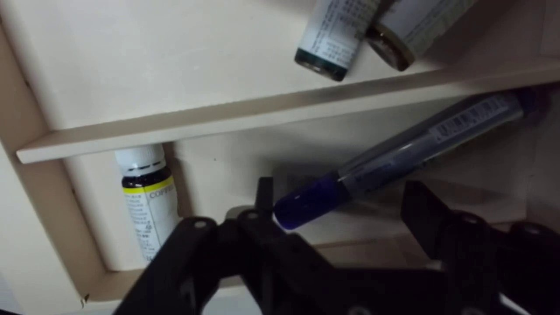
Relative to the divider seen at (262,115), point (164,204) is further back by 21 millimeters.
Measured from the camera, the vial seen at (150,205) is 155 millimeters away.
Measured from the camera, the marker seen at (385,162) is 147 millimeters away.
